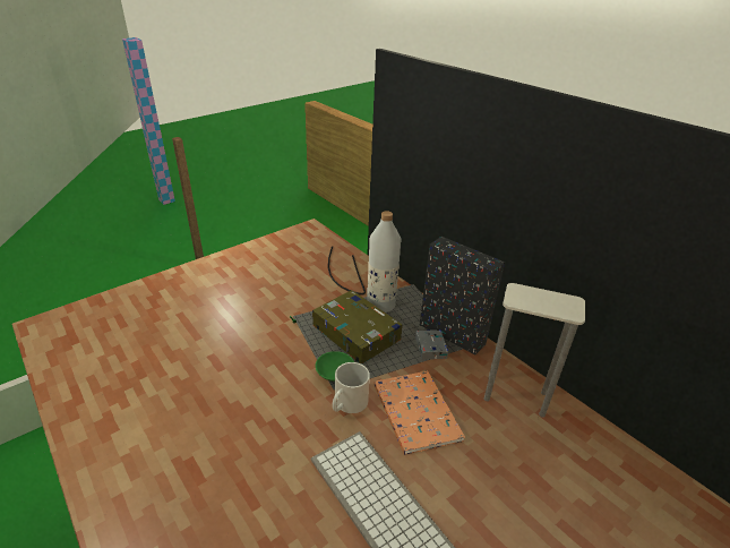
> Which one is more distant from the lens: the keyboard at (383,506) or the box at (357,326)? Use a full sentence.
Of the pair the keyboard at (383,506) and the box at (357,326), the one farther out is the box.
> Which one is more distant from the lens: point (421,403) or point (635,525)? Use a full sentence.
Of the pair point (421,403) and point (635,525), the one farther out is point (421,403).
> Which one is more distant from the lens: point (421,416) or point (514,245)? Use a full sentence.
Of the pair point (421,416) and point (514,245), the one farther out is point (514,245).
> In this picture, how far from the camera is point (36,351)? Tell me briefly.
Point (36,351) appears at a camera distance of 132 cm.
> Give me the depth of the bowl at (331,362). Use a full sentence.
The range from the camera to the bowl at (331,362) is 133 cm.
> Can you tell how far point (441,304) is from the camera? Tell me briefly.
The distance between the lens and point (441,304) is 138 cm.
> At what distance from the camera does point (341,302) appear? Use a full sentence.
From where the picture was taken, point (341,302) is about 145 cm away.
